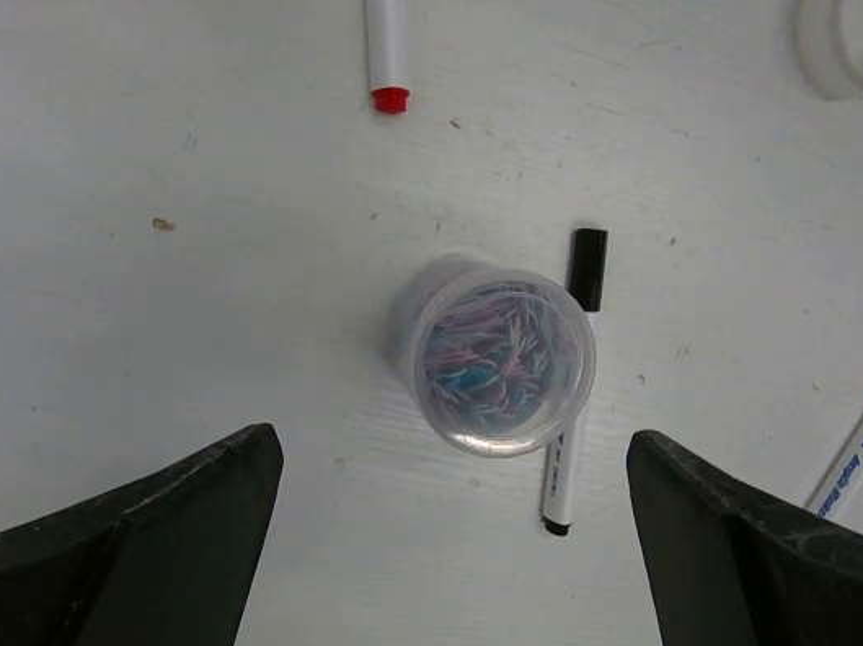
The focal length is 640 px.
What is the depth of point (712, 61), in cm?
23.5
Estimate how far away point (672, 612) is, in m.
0.117
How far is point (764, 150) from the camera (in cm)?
24.6
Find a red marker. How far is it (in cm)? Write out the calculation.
Location: (382, 38)
Opposite edges: (367, 43), (406, 42)
Apparent size = √((406 - 367)² + (43 - 42)²) = 39 px
True size ≈ 1.3 cm
Distance = focal length · true size / apparent size = 640 · 1.3 / 39 = 21.3 cm
